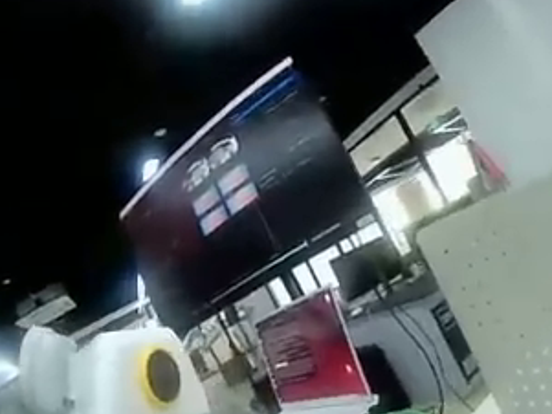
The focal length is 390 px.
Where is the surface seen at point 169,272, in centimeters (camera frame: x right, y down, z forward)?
(-25.5, 14.0, 88.4)

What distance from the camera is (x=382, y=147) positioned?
14.960 ft

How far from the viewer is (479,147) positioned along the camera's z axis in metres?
2.56

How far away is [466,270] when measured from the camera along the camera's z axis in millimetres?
412

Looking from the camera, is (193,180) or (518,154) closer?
(193,180)

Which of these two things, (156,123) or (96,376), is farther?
(156,123)

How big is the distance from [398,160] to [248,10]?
9.273 feet

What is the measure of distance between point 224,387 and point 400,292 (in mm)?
2771

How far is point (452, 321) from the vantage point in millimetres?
2181

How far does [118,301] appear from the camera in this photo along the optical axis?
575.1cm

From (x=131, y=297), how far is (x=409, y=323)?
4528 mm

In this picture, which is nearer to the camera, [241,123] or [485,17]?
[241,123]

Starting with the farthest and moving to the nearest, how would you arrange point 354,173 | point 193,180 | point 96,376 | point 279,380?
point 279,380 → point 193,180 → point 354,173 → point 96,376

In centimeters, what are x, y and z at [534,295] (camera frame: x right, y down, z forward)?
(27.2, 9.0, 33.7)

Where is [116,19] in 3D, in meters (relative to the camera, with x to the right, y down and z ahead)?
(-0.924, -1.013, 1.794)

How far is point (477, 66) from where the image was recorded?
250.1 cm

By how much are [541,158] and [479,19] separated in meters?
1.18

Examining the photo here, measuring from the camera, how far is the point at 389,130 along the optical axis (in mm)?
4395

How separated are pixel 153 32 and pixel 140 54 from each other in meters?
0.18

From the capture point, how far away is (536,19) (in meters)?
2.09

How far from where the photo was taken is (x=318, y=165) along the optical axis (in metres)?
0.67

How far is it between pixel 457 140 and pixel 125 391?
4.02 meters

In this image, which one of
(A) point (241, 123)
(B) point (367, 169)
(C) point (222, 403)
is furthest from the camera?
(B) point (367, 169)
